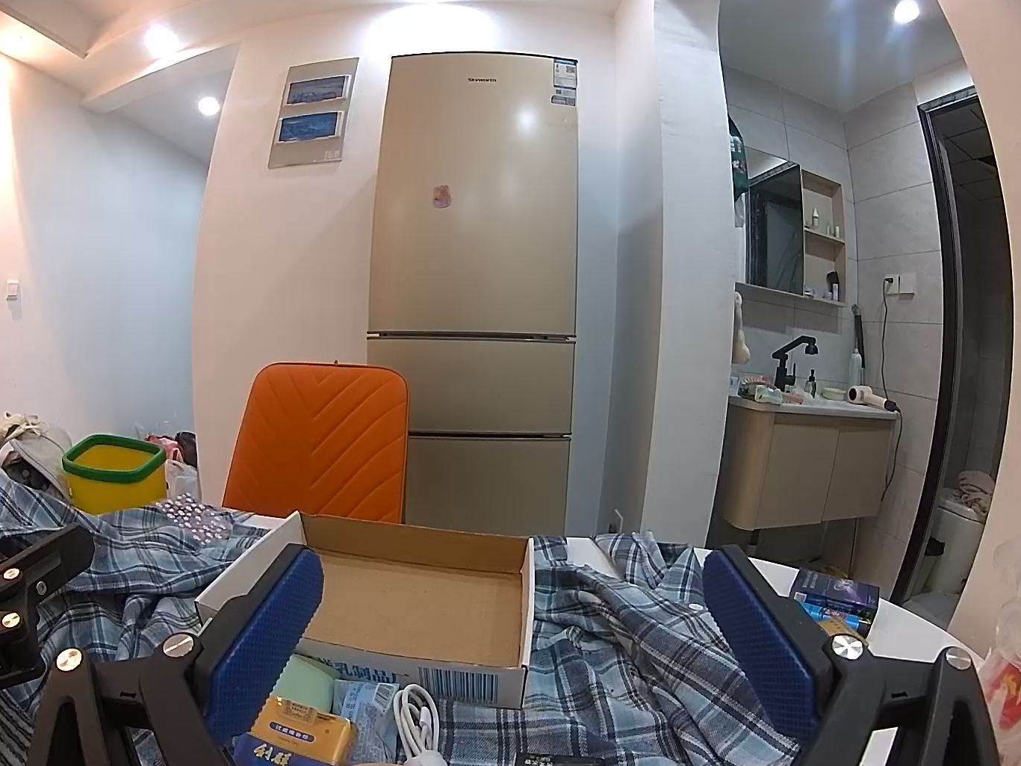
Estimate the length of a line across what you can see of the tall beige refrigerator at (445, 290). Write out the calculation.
Actual size ≈ 50.2 cm
Edge pixels: (370, 288), (574, 296)
Size in pixels = √((574 - 370)² + (296 - 288)²) = 204 px
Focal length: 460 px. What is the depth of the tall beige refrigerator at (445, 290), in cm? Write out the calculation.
Depth = focal length · actual size / size in pixels = 460 · 50.2 / 204 = 113.2 cm
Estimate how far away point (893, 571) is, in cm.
132.1
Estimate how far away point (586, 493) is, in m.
1.729
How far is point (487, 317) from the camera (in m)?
1.090
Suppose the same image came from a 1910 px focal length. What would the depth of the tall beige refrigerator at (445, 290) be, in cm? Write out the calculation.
Depth = focal length · actual size / size in pixels = 1910 · 50.2 / 204 = 470.0 cm
